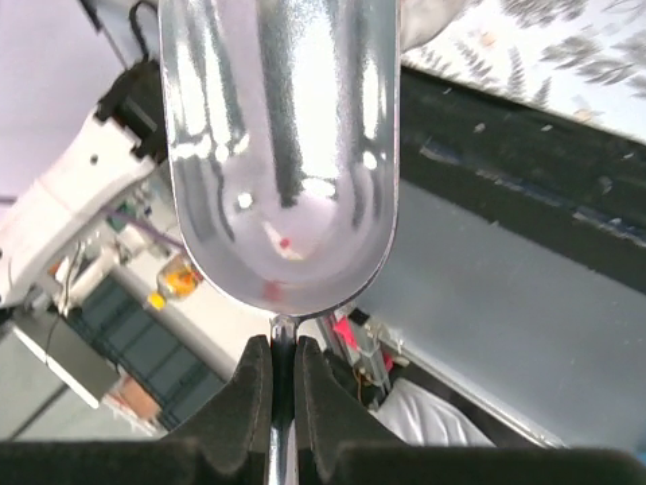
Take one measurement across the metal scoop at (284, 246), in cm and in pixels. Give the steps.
Real size ≈ 4.8 cm
Opposite edges: (189, 249), (390, 244)
Size in the image = √((390 − 189)² + (249 − 244)²) = 201 px
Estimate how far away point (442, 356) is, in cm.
77.3
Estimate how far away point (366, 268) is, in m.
0.129
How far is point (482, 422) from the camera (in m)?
1.001
